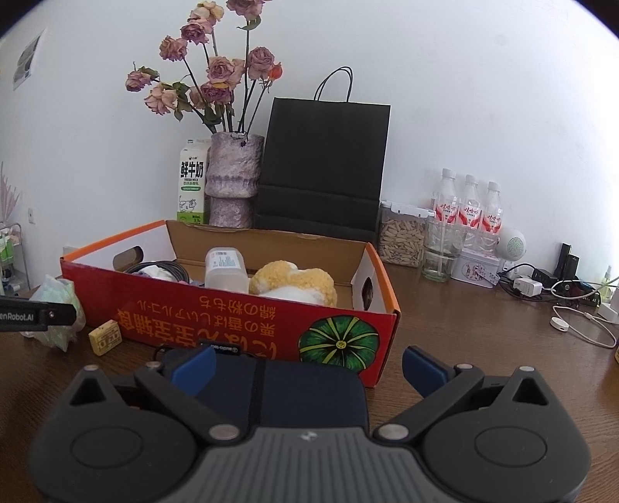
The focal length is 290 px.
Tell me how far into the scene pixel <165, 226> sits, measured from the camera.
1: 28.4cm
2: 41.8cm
2
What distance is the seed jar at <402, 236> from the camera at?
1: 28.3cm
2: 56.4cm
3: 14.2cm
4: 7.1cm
2
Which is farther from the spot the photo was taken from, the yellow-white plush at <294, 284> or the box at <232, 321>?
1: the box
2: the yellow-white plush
2
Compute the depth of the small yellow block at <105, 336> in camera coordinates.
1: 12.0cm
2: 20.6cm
2
